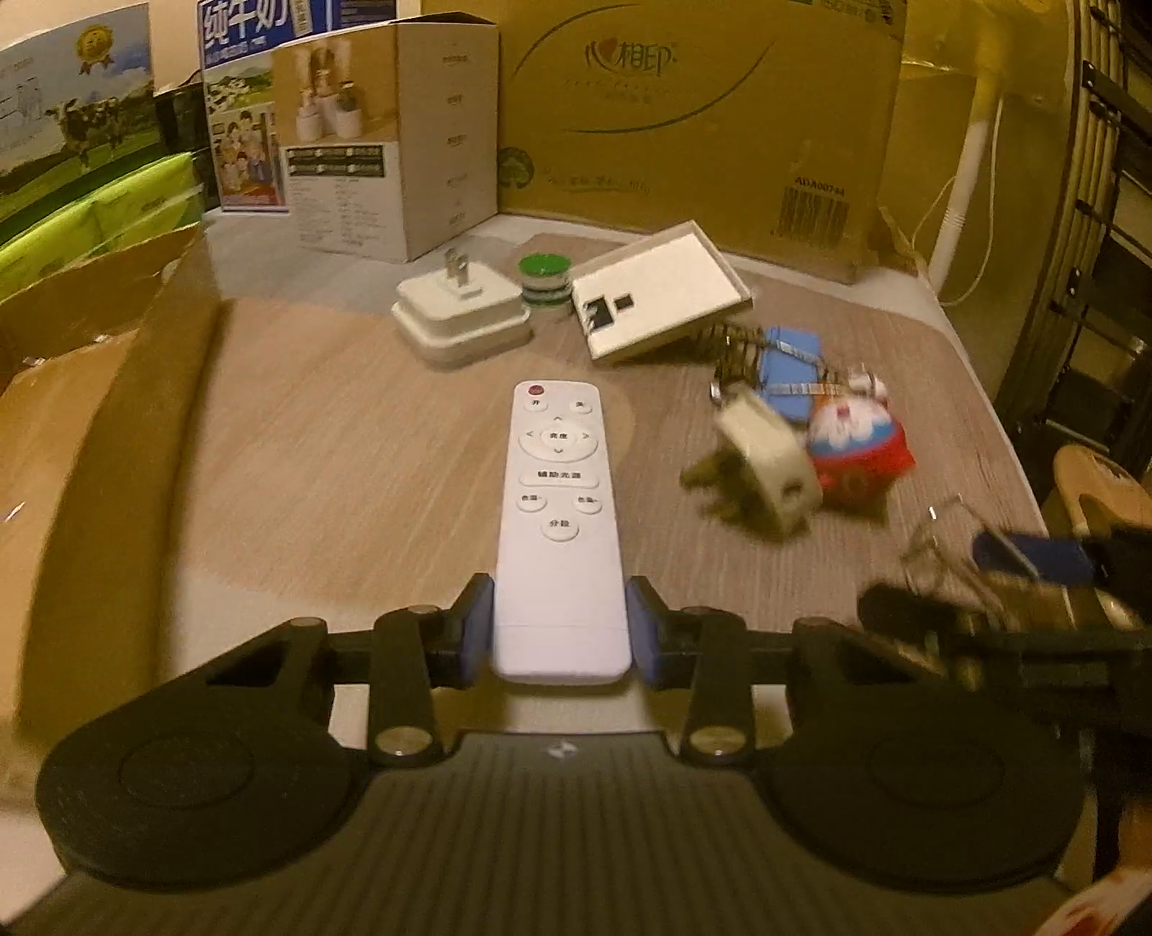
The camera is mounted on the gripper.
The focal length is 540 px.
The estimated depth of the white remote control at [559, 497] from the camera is 16.4 cm.
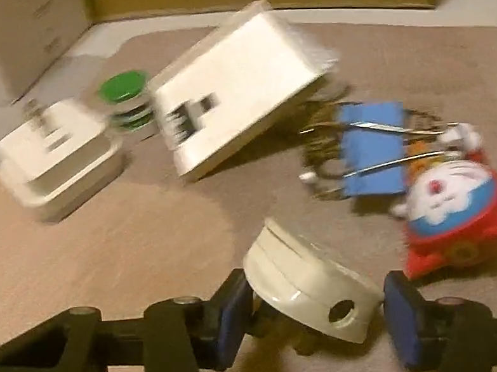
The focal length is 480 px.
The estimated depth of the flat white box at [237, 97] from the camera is 25.2 cm.
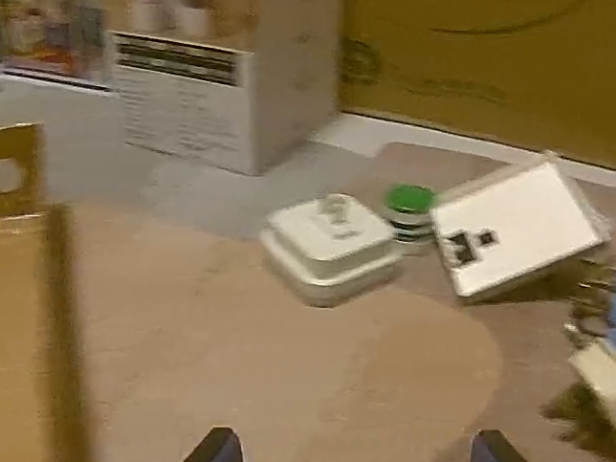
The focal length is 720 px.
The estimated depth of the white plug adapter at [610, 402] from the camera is 28.3 cm.
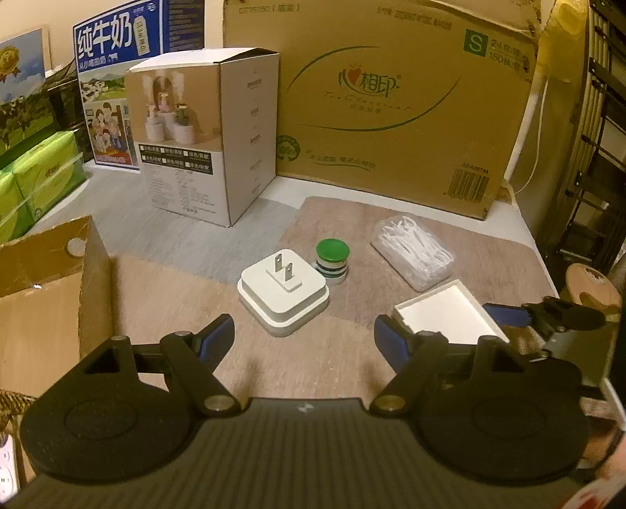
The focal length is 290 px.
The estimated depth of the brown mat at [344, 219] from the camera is 34.3 cm.
